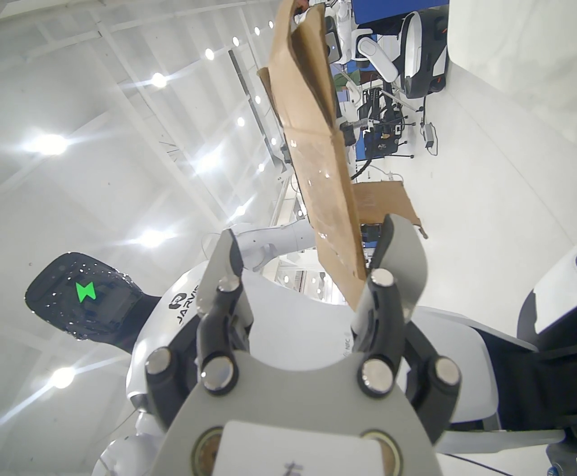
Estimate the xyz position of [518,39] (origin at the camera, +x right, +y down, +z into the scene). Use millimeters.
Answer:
(279, -238, 247)

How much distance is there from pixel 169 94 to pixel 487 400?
5507 millimetres

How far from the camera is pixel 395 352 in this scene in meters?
0.063

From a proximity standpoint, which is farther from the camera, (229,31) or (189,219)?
(229,31)

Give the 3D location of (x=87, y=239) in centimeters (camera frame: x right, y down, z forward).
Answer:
(-324.8, 20.2, 308.0)

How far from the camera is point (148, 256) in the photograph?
3.868 m

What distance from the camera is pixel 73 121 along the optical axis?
281.8 cm

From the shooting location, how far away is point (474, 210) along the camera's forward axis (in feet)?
5.205

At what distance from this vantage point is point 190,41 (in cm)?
436.5

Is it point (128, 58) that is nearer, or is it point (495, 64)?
point (495, 64)

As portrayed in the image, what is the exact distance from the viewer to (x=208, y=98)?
190.85 inches

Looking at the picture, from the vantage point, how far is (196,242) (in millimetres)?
4708

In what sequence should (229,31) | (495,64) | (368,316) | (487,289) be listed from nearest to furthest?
(368,316), (495,64), (487,289), (229,31)

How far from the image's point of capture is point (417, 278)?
8.6 cm

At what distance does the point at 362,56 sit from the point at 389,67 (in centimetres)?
32.3

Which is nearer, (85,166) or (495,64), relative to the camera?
(495,64)

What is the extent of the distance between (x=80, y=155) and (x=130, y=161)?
2.315 ft

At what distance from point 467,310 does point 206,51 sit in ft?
21.554

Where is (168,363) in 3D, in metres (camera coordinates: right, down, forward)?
(-0.042, 0.045, 0.067)

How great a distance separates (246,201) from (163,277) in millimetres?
2860

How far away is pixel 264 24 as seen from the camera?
607.2 centimetres

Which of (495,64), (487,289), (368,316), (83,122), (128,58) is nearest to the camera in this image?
(368,316)

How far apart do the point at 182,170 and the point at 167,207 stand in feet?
2.838
